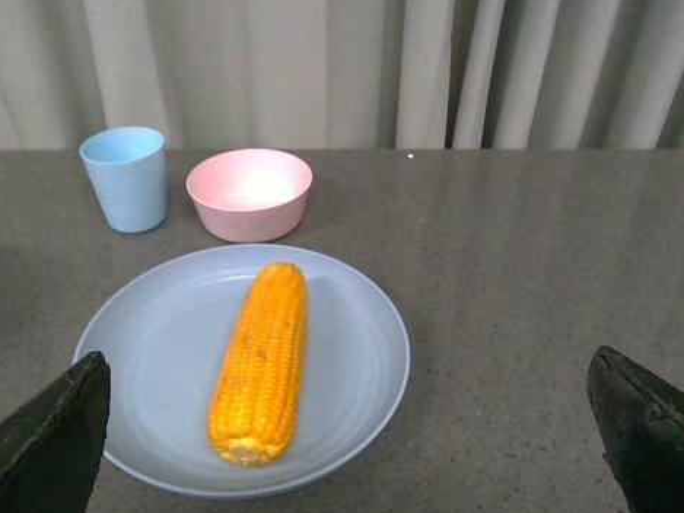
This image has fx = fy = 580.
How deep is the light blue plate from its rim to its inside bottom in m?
0.022m

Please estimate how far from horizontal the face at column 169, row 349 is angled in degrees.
0°

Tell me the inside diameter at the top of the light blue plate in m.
0.217m

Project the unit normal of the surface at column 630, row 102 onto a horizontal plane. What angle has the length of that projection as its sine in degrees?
89°

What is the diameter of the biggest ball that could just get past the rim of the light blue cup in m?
0.075m

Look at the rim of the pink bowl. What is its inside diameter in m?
0.111m

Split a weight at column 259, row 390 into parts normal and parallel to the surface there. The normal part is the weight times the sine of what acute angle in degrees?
75°

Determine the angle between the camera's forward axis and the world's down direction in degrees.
55°

